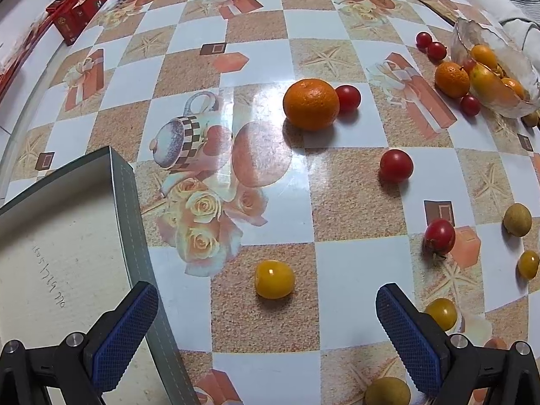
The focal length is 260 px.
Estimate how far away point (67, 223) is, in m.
0.163
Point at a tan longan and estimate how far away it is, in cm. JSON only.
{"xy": [387, 397], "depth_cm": 10.6}
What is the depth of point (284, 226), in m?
0.161
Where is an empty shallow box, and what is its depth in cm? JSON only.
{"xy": [50, 254], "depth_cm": 15.5}
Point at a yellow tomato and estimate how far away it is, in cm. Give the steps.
Position in the image: (275, 278)
Edges: (254, 279), (295, 281)
Span in pixels = sqrt((295 - 254)**2 + (281 - 279)**2) = 41 px
Physical span ~ 2.2 cm
Distance = focal length * physical span / span in pixels = 260 * 2.2 / 41 = 14.0 cm
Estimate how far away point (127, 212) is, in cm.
14.5
